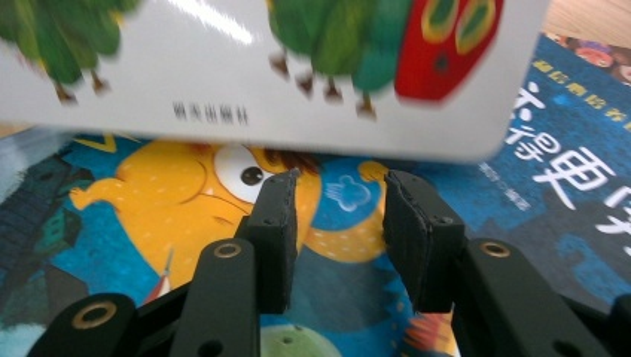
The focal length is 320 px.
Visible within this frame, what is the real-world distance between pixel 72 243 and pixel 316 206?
0.085 metres

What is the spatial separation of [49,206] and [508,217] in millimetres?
166

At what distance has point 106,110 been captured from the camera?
0.108 metres

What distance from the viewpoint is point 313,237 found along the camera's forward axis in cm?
11.0

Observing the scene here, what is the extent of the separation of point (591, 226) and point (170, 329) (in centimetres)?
13.3

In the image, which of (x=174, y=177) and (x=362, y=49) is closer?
(x=362, y=49)

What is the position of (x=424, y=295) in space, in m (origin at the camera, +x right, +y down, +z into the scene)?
(0.024, 0.026, 0.071)

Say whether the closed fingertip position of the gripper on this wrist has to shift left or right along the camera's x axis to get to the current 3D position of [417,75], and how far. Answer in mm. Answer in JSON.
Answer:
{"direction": "right", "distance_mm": 24}

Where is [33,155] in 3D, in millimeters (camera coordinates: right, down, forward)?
(-114, -9, 130)

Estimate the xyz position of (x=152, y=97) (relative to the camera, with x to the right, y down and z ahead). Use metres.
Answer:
(-0.053, -0.026, 0.106)

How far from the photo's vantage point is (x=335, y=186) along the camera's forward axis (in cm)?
12.0

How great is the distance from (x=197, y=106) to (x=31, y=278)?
0.078 m

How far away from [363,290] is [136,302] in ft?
0.232

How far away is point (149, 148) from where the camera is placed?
0.132 meters

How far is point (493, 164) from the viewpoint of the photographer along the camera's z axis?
12.5cm

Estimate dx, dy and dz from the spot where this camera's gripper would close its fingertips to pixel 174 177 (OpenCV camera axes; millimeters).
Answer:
(-62, -7, 11)

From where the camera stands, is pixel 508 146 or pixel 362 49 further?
pixel 508 146

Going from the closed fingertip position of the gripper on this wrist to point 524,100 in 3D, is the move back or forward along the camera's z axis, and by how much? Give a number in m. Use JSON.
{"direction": "forward", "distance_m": 0.030}

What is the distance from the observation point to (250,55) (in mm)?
100

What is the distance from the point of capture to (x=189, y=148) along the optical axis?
13.1 centimetres

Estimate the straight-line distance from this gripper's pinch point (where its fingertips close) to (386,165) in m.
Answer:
0.025

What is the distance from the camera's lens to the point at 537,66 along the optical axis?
154mm

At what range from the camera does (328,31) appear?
0.320 feet

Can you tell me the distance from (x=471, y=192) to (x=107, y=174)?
0.453 feet

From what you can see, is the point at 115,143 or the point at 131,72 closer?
the point at 131,72
